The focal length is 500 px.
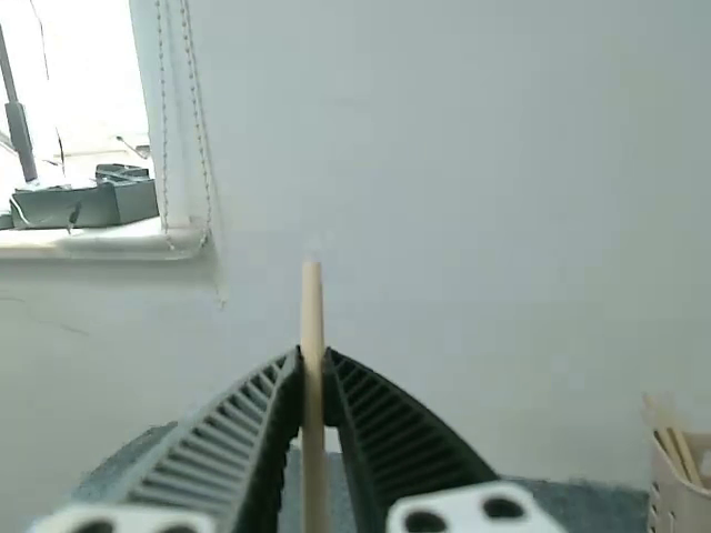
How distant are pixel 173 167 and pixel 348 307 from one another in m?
0.281

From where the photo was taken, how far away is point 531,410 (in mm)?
588

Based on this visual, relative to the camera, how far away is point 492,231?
54.4cm

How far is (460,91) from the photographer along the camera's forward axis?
51.3 cm

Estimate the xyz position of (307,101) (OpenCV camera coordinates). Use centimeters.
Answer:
(-5.3, -18.9, 56.0)

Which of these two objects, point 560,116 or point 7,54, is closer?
point 560,116

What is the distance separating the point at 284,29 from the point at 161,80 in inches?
6.61

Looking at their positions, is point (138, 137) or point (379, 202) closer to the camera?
point (379, 202)

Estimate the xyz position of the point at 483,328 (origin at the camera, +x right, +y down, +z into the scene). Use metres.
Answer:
(0.149, 0.066, 0.577)

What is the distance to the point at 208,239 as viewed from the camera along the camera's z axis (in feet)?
2.120

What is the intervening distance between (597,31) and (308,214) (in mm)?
347

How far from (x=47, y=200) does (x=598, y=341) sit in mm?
798

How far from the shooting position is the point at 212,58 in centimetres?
57.8

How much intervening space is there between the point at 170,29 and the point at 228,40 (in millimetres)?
74

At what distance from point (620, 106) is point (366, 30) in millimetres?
262

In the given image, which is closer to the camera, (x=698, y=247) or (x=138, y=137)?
(x=698, y=247)

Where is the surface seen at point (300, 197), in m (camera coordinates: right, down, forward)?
(-0.064, -0.087, 0.593)

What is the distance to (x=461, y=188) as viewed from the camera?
0.540 metres

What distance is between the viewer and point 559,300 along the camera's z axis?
1.786 ft

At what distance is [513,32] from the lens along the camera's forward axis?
48.7 cm

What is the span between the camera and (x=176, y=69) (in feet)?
1.947
